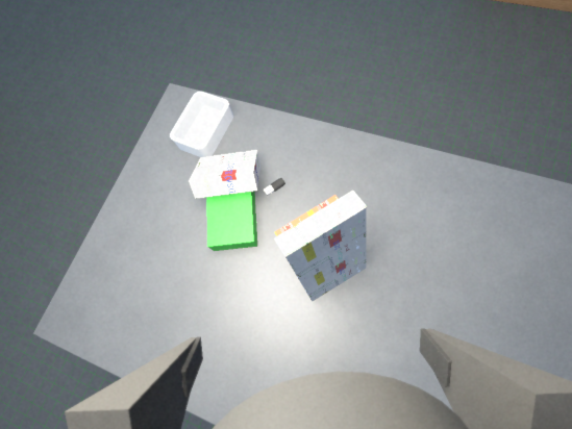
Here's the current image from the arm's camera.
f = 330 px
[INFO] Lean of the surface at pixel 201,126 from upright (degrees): 90°
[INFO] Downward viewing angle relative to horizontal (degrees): 69°
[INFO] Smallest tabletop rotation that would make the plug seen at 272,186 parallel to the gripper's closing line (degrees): 32°
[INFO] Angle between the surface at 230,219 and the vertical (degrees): 90°
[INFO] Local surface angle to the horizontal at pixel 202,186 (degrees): 54°
